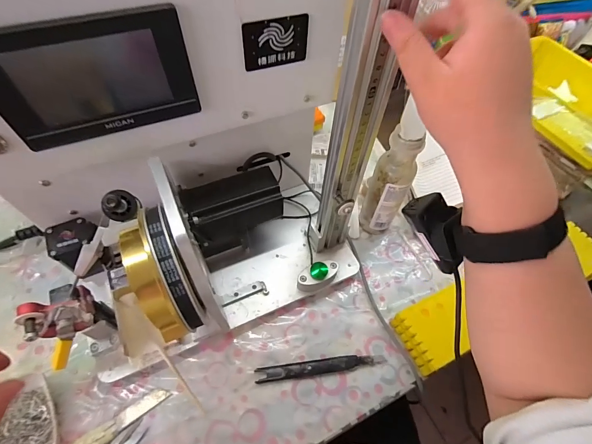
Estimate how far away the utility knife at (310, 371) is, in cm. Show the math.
Edges: (255, 379), (380, 360)
Physical span across the line of sight ~ 15.8 cm
Span in the image = sqrt((380 - 255)**2 + (379 - 360)**2) = 126 px
Focal length ~ 320 px
Distance from the camera = focal length * physical span / span in the image = 320 * 15.8 / 126 = 40.1 cm
